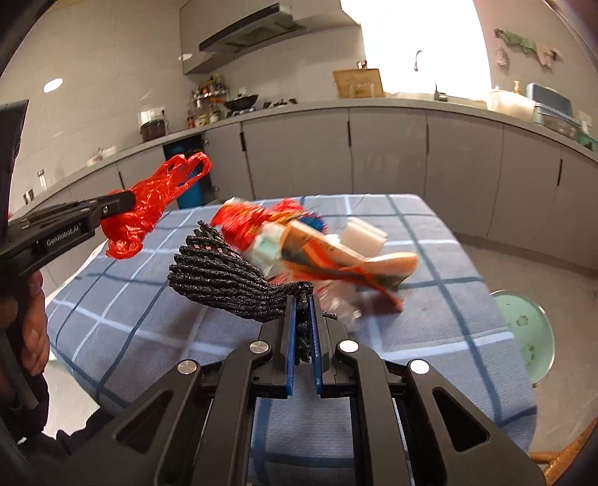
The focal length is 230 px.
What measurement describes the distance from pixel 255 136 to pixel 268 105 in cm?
30.7

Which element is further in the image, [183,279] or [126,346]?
[126,346]

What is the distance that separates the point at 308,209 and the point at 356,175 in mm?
893

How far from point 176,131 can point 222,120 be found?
79.0 cm

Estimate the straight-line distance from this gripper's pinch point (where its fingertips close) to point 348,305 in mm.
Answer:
83

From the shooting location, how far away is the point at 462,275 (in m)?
0.272

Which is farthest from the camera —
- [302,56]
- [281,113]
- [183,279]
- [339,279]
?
[302,56]

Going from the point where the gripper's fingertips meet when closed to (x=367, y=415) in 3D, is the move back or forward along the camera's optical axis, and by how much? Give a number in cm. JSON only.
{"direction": "back", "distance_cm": 8.5}

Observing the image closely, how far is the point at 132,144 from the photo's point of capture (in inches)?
61.41

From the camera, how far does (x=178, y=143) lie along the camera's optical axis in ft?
5.523

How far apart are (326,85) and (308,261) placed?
6.167ft

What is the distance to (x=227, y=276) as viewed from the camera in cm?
14.1

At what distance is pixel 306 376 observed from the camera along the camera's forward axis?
19.1 cm

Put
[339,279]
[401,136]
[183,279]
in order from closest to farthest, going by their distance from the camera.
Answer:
[183,279], [339,279], [401,136]

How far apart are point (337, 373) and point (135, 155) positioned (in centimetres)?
177.9

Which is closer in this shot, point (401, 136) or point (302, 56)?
point (401, 136)

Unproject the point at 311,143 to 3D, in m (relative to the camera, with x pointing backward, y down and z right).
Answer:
(-1.314, -0.625, 0.072)

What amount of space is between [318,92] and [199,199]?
1.405 metres

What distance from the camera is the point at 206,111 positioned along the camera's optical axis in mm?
2049

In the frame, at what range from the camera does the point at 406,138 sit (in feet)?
3.305

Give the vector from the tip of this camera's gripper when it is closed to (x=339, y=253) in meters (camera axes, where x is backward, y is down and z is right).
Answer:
(-0.074, -0.030, 0.034)

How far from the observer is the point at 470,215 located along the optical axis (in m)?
1.005

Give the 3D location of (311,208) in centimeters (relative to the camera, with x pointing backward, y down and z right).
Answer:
(-50.7, -8.2, 2.8)

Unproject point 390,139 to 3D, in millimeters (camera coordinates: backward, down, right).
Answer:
(-1056, -558, 479)

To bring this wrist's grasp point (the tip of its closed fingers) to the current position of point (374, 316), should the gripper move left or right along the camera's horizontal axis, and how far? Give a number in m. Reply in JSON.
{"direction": "right", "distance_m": 0.085}

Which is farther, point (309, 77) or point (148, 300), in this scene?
point (309, 77)

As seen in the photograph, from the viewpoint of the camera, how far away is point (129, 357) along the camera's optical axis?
20.9 cm
